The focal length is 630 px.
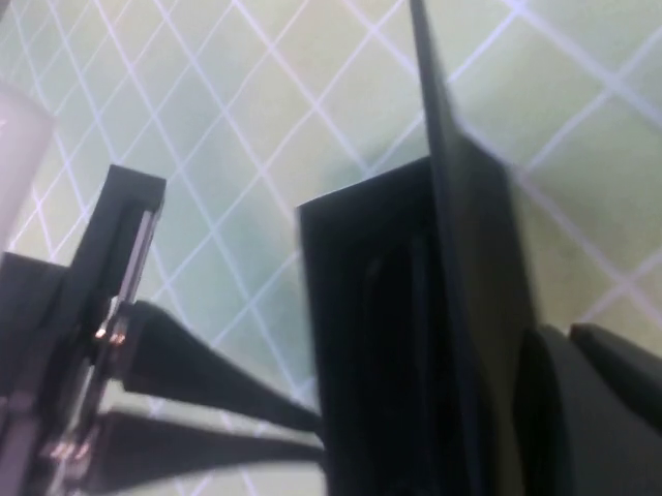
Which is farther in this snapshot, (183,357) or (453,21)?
(453,21)

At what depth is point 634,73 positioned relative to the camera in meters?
0.24

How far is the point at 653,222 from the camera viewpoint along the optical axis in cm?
21.6

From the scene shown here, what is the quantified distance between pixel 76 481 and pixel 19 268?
0.07 metres

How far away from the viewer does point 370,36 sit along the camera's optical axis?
0.32m

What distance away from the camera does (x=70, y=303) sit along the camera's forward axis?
157 mm

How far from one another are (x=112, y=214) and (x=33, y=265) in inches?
0.90

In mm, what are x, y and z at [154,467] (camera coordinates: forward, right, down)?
(188, -52, 61)

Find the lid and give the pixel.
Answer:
(465, 258)

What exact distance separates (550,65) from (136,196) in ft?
0.58

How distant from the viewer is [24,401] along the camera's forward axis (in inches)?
6.49

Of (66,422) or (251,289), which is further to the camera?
(251,289)

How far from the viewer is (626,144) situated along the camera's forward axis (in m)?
0.23

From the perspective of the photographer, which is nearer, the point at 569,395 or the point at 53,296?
the point at 569,395

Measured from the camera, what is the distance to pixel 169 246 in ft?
1.22

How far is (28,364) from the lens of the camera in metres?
0.16

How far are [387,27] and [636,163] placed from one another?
0.14m

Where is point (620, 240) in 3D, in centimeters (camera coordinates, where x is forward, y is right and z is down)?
(22.0, 10.1, -0.7)
